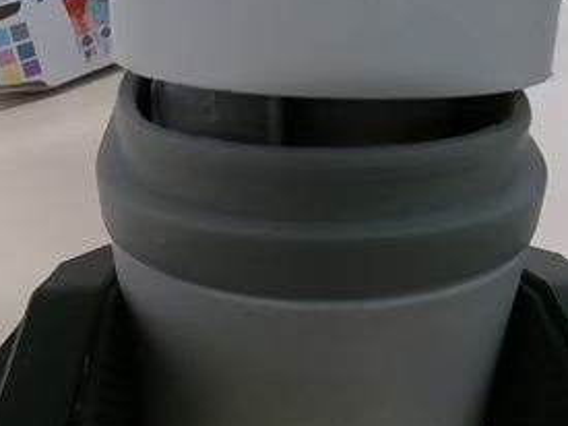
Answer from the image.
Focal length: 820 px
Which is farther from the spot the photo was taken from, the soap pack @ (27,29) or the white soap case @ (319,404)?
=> the soap pack
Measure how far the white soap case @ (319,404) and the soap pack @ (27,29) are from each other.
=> 0.243 metres
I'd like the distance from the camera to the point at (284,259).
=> 0.064 metres
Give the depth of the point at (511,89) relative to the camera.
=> 0.066 metres
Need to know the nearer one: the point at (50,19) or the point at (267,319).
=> the point at (267,319)
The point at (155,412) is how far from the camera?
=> 0.081 metres
